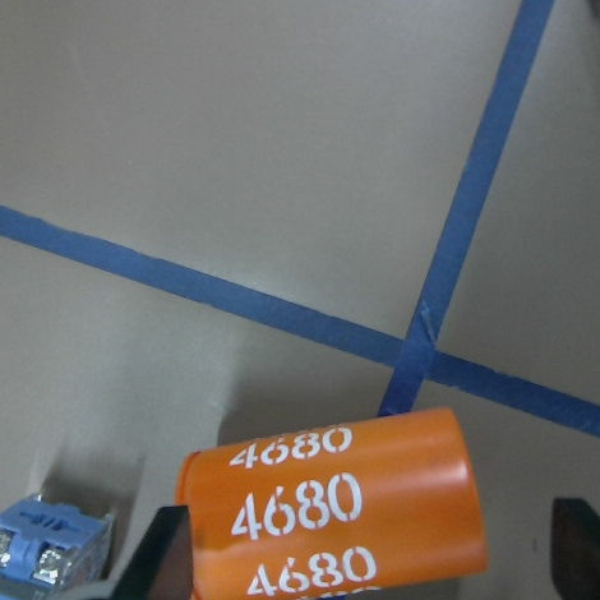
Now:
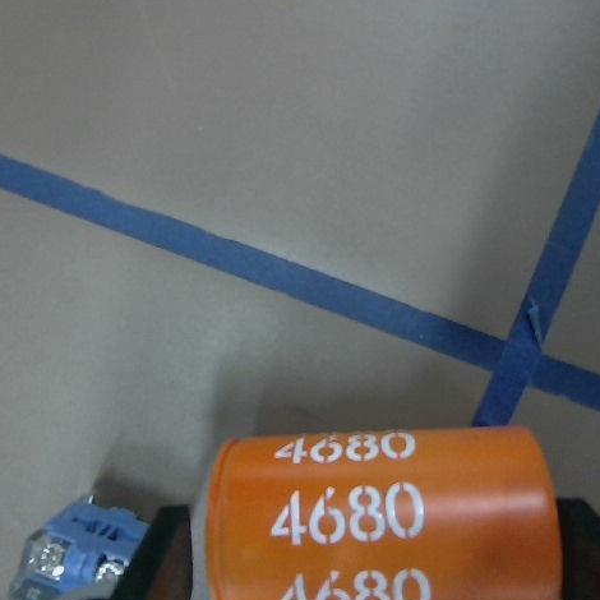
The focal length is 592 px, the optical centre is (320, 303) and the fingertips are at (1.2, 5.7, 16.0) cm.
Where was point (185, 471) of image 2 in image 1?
[125, 469]
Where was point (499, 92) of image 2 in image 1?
[390, 124]
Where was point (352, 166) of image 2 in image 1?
[265, 192]
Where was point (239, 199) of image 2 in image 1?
[166, 223]
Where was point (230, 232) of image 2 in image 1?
[159, 253]
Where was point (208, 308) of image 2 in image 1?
[141, 320]
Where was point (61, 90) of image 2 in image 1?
[3, 129]
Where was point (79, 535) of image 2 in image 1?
[25, 526]
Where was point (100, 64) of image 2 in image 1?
[38, 107]
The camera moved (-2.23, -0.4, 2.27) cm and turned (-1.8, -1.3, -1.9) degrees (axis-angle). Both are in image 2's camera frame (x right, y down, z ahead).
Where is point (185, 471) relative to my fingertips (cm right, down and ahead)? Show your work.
Same point in image 1: (125, 469)
Lens distortion: small
With the camera's turn undone = (125, 469) rotated by (1.8, 1.3, 1.9) degrees = (136, 442)
Disparity in x = 136 - 185 = -49 px
Pixels from centre = 136 - 320 = -184 px
Depth = (focal length × move right - pixels from centre × move ahead) / disparity = (592 × (-2.23) - (-184) × 2.27) / (-49) = (-1320.16 - (-417.68)) / (-49) = -902.48 / (-49) = 18.4 cm
Right of the camera = (x - centre x) × depth / focal length = (185 - 320) × 18.4 / 592 = -4.2 cm
Down from the camera = (y - centre y) × depth / focal length = (471 - 303) × 18.4 / 592 = 5.2 cm
Offset = (right, down, depth) - fingertips = (-4.2, 5.2, 18.4) - (1.2, 5.7, 16.0) = (-5.4, -0.5, 2.4) cm
Between the fingers? no
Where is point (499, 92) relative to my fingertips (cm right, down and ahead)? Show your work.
Same point in image 1: (390, 124)
Lens distortion: small
With the camera's turn undone = (390, 124) rotated by (1.8, 1.3, 1.9) degrees = (411, 106)
Disparity in x = 411 - 499 = -88 px
Pixels from centre = 411 - 320 = 91 px
Depth = (focal length × move right - pixels from centre × move ahead) / disparity = (592 × (-2.23) - 91 × 2.27) / (-88) = (-1320.16 - 206.57) / (-88) = -1526.73 / (-88) = 17.3 cm
Right of the camera = (x - centre x) × depth / focal length = (499 - 320) × 17.3 / 592 = 5.2 cm
Down from the camera = (y - centre y) × depth / focal length = (92 - 303) × 17.3 / 592 = -6.2 cm
Offset = (right, down, depth) - fingertips = (5.2, -6.2, 17.3) - (1.2, 5.7, 16.0) = (4.0, -11.9, 1.3) cm
Between the fingers? no
